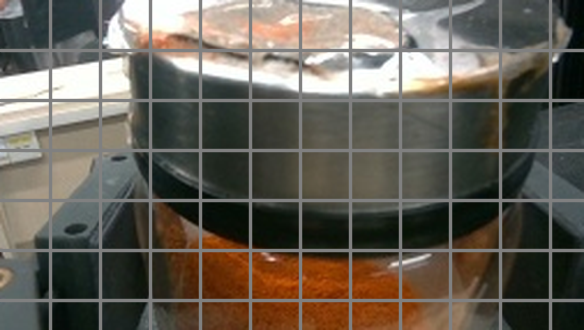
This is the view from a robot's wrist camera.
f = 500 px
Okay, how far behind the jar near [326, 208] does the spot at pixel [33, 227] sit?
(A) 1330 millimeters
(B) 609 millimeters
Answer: (A) 1330 millimeters
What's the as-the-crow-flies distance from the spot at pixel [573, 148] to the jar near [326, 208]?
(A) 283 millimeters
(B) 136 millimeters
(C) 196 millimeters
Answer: (A) 283 millimeters
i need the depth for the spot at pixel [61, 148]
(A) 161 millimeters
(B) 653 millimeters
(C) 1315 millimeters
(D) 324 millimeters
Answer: (C) 1315 millimeters
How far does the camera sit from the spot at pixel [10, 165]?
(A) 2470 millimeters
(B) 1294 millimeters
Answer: (B) 1294 millimeters
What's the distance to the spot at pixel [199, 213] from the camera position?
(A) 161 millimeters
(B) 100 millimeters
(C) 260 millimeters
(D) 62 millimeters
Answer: (D) 62 millimeters
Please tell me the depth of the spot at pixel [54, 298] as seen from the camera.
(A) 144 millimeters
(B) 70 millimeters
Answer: (B) 70 millimeters
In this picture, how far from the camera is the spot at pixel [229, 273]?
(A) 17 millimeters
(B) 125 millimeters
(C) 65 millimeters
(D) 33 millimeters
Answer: (C) 65 millimeters
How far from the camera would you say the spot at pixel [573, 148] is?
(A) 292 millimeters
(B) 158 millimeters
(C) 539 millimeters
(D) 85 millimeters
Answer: (A) 292 millimeters
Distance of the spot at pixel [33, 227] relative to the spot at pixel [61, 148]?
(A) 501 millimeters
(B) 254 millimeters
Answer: (B) 254 millimeters
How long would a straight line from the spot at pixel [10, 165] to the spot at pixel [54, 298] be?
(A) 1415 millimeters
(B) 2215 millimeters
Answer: (A) 1415 millimeters
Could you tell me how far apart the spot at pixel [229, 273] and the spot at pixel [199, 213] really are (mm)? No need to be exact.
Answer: 9 millimeters
